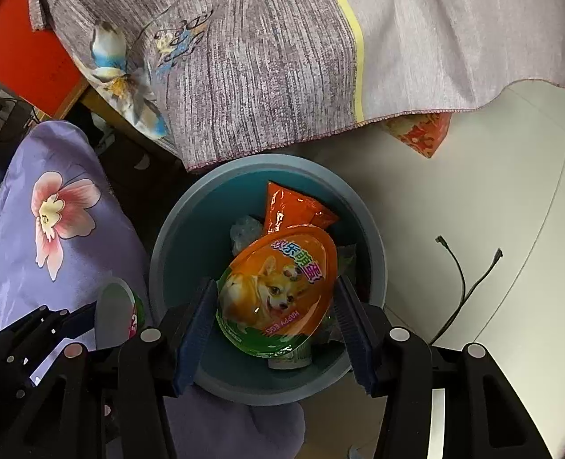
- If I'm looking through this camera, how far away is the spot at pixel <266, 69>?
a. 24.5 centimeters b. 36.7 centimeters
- a
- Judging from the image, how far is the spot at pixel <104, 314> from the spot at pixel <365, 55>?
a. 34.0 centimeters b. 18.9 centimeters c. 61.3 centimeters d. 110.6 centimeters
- a
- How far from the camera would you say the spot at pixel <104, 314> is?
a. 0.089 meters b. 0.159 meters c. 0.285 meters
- b
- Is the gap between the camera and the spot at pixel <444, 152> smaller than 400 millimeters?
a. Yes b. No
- b
